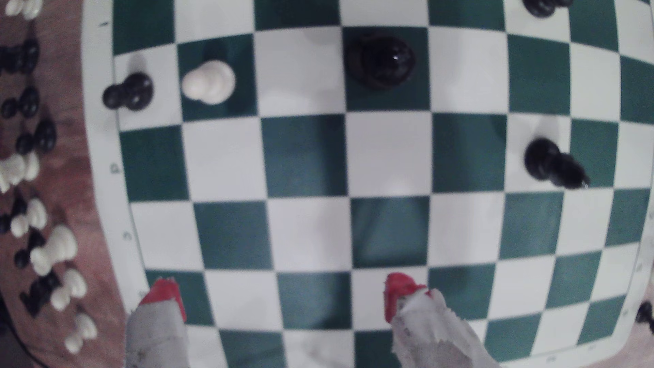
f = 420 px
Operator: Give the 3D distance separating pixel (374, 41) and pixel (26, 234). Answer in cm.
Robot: The distance is about 24.5 centimetres.
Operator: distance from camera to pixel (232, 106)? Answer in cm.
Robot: Roughly 17.8 centimetres from the viewpoint.
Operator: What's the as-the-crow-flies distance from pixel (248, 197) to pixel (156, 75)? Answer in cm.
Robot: Around 7.4 centimetres, point to point.
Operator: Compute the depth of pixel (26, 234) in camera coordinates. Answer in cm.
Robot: Looks like 19.8 centimetres.
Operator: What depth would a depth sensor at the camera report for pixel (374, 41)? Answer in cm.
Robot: Close to 15.2 centimetres.
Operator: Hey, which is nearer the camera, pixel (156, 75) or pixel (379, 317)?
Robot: Pixel (156, 75), I think.
